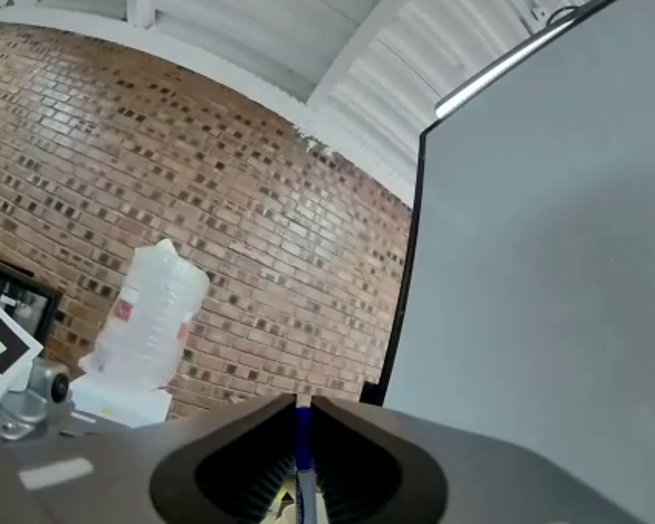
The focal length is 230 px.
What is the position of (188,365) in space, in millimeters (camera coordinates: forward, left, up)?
(846, 597, -440)

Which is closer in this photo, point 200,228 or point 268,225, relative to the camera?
point 200,228

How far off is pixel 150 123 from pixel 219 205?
0.611m

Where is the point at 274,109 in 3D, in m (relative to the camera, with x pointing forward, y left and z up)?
(1.375, 0.326, 1.005)

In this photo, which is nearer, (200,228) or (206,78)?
(200,228)

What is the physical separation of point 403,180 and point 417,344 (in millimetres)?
1884

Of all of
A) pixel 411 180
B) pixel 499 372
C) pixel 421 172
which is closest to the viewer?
pixel 499 372

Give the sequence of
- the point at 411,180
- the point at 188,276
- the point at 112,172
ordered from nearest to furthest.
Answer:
the point at 188,276
the point at 112,172
the point at 411,180

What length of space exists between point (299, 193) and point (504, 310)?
1.248m

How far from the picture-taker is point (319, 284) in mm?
1275

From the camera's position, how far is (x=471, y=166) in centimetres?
34.9

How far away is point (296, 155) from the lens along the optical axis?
1379mm

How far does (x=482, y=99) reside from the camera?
1.213 feet

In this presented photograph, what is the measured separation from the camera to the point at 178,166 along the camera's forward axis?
99.0cm

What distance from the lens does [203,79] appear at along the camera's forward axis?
114.9cm

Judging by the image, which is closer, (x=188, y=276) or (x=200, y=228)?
(x=188, y=276)

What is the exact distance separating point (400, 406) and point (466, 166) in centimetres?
38.8

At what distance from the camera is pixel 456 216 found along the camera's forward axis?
1.126 ft

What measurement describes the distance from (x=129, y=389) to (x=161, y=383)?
107 mm

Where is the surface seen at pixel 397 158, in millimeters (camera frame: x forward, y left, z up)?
(2041, -641, 942)

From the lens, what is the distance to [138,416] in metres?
0.441

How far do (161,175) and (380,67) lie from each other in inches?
59.88

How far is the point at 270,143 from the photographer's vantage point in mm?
1296
